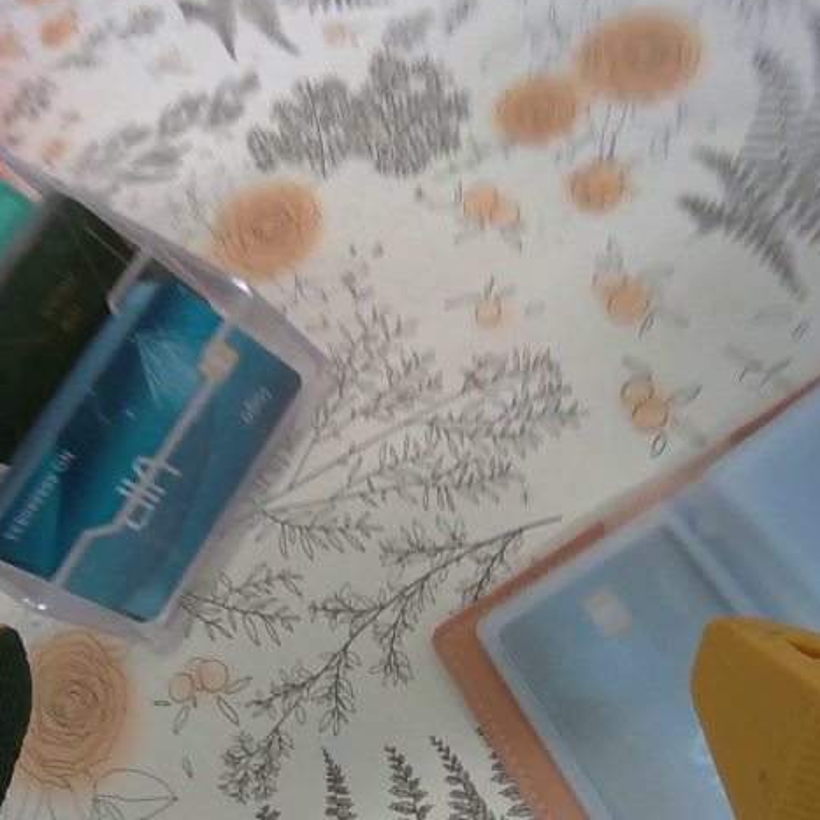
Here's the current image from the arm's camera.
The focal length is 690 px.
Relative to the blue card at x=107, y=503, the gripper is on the right.
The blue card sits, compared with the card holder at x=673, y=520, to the left in the photo.
